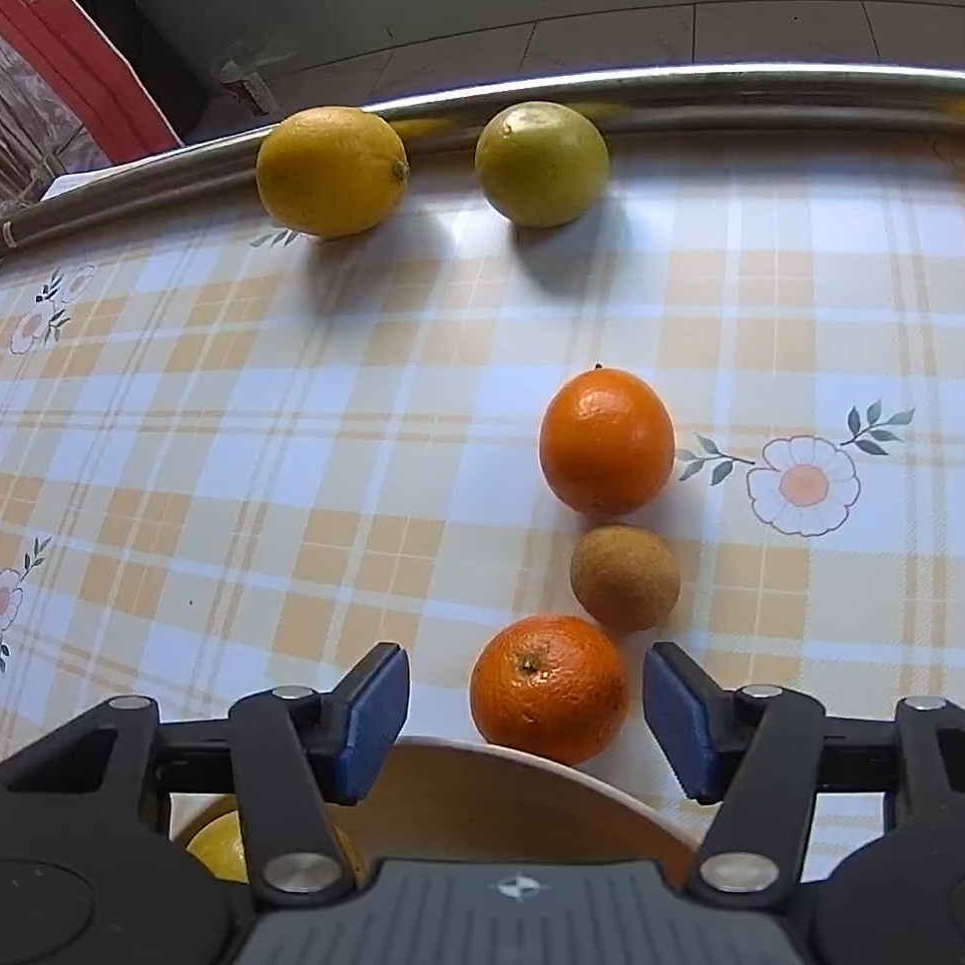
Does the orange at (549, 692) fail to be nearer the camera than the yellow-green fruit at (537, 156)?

No.

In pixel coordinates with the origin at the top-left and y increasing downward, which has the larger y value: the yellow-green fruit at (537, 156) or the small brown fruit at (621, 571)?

The small brown fruit.

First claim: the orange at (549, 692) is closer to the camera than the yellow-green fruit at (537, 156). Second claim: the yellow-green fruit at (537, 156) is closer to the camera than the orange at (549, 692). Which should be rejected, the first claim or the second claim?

The second claim.

